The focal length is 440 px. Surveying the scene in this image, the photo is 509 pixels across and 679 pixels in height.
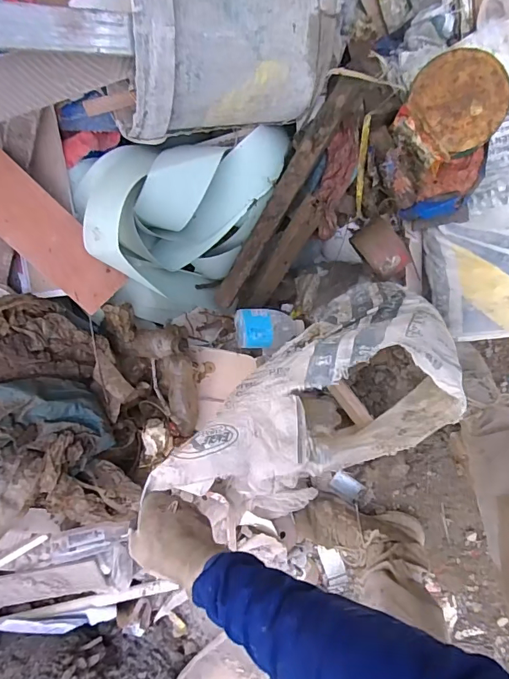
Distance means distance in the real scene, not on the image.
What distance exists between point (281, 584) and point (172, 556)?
0.119m

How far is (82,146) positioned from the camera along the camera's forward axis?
2.602 ft

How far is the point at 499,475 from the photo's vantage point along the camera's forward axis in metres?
0.665

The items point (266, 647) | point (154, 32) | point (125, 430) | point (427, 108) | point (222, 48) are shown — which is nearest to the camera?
point (266, 647)

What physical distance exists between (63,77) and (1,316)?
38.3cm

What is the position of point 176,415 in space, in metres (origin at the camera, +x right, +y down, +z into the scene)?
(-0.156, 0.151, 0.880)

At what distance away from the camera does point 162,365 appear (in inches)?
35.37

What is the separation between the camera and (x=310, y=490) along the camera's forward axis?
3.132ft

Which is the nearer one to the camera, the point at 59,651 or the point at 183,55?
the point at 183,55

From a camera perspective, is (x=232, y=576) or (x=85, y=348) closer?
(x=232, y=576)

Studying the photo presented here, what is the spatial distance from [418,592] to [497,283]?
59.0cm

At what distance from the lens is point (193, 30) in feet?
1.951

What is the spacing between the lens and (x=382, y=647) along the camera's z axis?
30.7cm

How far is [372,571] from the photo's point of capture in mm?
863

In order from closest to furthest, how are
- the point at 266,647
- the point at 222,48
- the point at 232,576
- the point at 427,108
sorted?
1. the point at 266,647
2. the point at 232,576
3. the point at 222,48
4. the point at 427,108

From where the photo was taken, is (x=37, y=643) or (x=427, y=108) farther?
(x=37, y=643)

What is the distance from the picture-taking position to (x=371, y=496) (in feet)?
3.324

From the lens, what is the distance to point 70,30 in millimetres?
541

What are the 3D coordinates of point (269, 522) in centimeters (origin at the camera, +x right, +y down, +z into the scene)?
(3.1, 39.0, 94.0)

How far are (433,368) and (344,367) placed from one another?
0.346ft

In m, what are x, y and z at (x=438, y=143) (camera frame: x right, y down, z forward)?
(0.313, -0.332, 0.747)

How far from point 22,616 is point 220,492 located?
1.650 feet

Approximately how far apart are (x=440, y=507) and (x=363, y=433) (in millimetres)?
578
